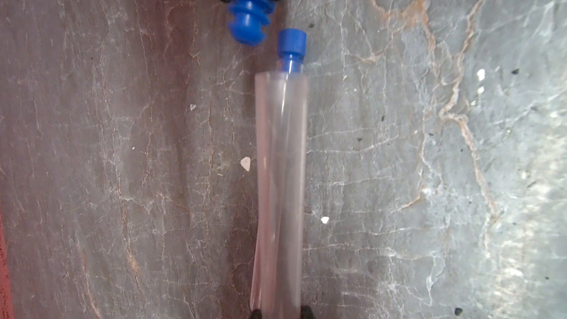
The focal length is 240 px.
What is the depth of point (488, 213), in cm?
10.6
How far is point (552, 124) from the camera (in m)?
0.09
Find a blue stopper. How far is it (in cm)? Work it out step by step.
Pixel: (250, 7)
Edges: (231, 12), (271, 12)
Size in the image = 271 - 231 = 40 px
True size ≈ 1.3 cm
Distance = focal length × true size / size in the image = 240 × 1.3 / 40 = 7.8 cm
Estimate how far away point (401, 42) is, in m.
0.11
